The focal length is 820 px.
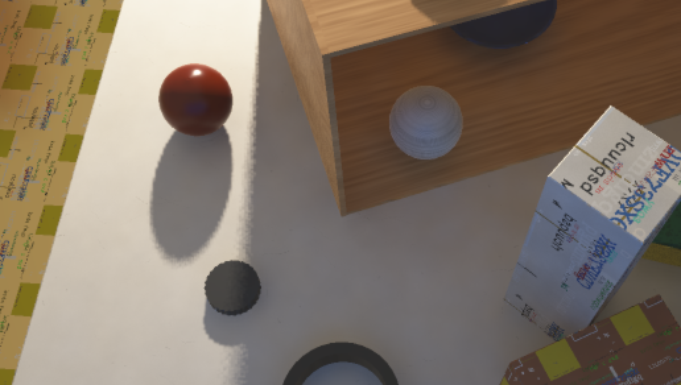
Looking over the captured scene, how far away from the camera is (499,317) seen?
69.4cm

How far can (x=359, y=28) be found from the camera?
1.778ft

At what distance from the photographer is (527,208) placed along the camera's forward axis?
740 mm

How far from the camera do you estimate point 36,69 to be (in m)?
1.942

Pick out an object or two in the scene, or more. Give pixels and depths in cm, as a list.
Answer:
- ball [195, 99]: 73.9 cm

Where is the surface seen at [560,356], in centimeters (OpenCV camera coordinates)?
(16.1, 12.1, 59.4)

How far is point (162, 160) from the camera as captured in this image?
78.3 cm

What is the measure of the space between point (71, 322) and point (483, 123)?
1.337 ft

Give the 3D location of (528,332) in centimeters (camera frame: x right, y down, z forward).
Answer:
(15.9, 11.9, 68.6)

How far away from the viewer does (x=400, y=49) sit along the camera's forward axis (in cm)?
82.2

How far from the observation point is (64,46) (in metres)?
1.968

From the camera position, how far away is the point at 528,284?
63.7 centimetres
